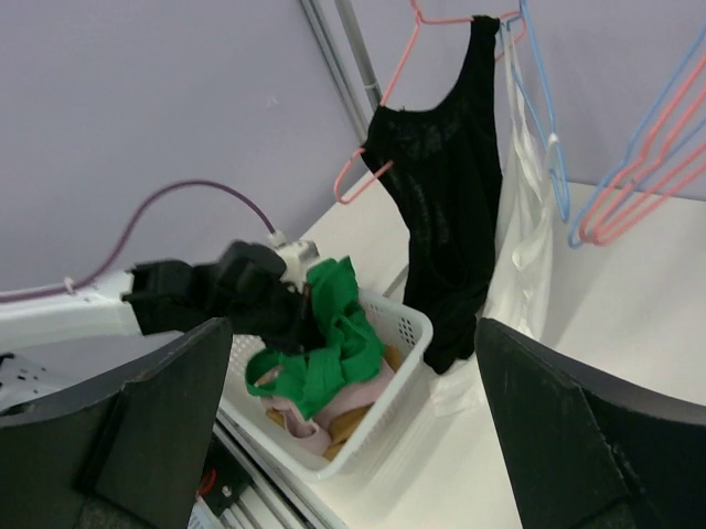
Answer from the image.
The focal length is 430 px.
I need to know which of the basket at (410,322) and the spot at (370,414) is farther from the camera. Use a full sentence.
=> Between the basket at (410,322) and the spot at (370,414), the greater distance from the camera belongs to the basket at (410,322).
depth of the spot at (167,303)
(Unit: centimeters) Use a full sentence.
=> Seen from the camera, the spot at (167,303) lies at a depth of 46.9 cm.
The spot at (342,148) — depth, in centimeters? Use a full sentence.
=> The range from the camera to the spot at (342,148) is 110.3 cm.
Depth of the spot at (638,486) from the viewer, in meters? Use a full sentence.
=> The depth of the spot at (638,486) is 0.064 m.
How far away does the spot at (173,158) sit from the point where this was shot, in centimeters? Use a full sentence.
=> The spot at (173,158) has a depth from the camera of 82.5 cm.
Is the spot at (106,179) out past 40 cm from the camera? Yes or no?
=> yes
